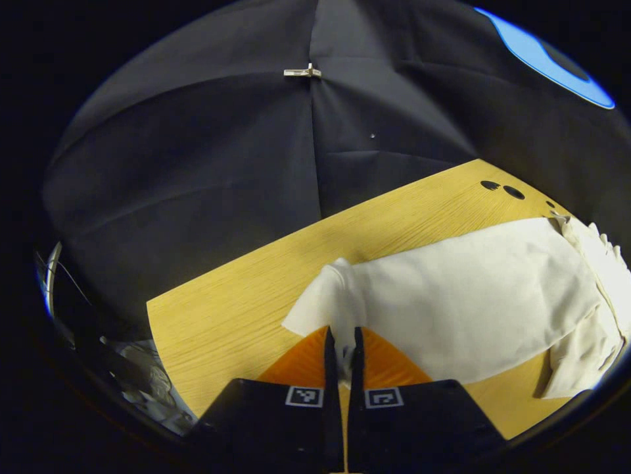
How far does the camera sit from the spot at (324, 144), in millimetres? 533 millimetres
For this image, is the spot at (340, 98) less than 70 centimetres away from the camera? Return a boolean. true
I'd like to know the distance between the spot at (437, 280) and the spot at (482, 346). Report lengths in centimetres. 8.6 centimetres
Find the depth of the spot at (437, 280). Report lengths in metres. 0.169 metres
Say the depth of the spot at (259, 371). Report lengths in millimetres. 129 millimetres
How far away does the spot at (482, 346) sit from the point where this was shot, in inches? 4.3 inches
